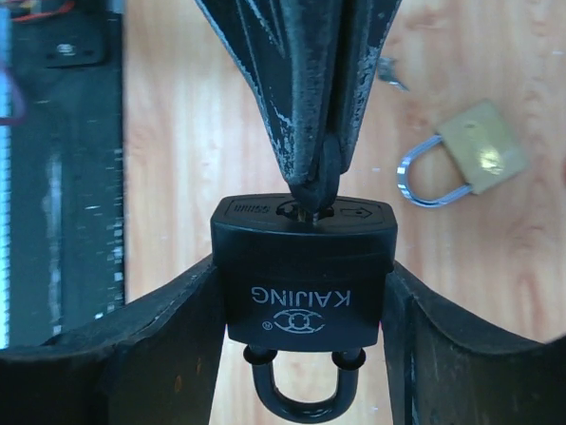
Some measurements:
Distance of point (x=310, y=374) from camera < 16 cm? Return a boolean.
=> false
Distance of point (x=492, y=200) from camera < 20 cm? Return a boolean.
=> false
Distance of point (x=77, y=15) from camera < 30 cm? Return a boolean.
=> false
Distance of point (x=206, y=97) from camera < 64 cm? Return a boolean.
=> true
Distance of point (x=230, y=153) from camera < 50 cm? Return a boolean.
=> true
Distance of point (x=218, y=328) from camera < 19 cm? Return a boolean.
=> true
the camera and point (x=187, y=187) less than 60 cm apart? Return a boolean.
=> true
